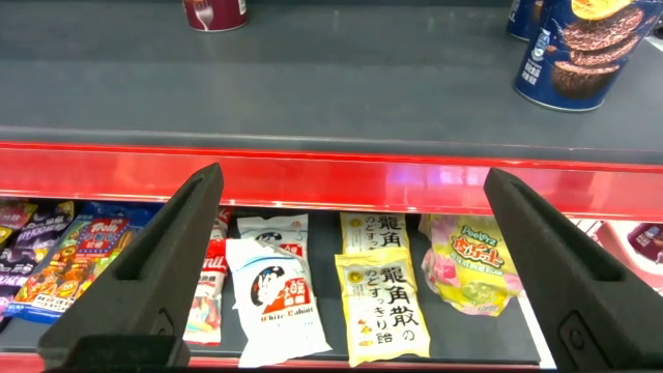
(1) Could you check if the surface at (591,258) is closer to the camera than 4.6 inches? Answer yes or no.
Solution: yes
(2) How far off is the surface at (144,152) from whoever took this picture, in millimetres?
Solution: ~194 millimetres
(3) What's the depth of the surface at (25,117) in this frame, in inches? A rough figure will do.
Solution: ~8 inches
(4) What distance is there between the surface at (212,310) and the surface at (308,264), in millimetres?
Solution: ~147 millimetres
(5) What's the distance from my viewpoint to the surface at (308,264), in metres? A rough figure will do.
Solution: ~0.52 metres
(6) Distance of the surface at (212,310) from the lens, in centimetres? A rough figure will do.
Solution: ~46 centimetres
